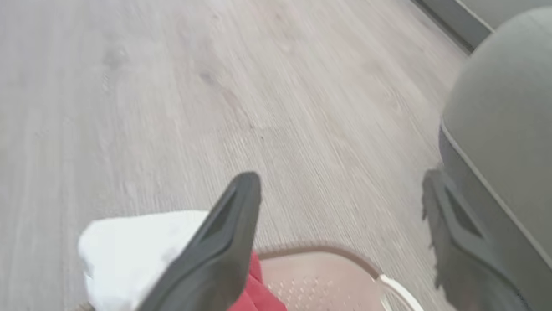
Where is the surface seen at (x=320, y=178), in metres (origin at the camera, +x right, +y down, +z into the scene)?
(0.077, 0.039, 0.711)

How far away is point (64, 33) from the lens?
88.6 centimetres

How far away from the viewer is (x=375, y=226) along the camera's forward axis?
2.137 ft

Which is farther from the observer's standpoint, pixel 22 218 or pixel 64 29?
pixel 64 29

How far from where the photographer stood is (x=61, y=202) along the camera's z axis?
0.611 meters

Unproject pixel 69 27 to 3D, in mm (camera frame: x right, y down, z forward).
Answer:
(-420, -264, 902)

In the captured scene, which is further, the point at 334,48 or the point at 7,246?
the point at 334,48

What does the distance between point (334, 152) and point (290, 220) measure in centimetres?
18.0

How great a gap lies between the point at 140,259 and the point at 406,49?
952 mm

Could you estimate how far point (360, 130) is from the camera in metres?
0.817

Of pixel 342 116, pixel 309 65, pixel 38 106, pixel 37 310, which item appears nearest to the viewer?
pixel 37 310

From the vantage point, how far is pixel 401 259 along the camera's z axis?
613 millimetres

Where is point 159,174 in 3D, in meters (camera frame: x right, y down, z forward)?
(-0.175, 0.028, 0.667)

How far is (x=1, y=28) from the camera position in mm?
861

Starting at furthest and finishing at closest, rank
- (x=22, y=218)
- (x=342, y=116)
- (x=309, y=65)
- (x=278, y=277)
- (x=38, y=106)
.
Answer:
(x=309, y=65) → (x=342, y=116) → (x=38, y=106) → (x=22, y=218) → (x=278, y=277)

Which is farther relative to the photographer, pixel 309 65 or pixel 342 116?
pixel 309 65

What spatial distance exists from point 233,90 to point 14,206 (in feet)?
1.328

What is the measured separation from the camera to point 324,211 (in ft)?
2.159

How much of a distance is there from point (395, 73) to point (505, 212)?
1.770ft

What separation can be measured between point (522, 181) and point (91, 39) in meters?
0.842

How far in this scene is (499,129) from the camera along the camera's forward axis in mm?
546

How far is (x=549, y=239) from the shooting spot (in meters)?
0.487

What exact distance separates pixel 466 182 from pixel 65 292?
563mm
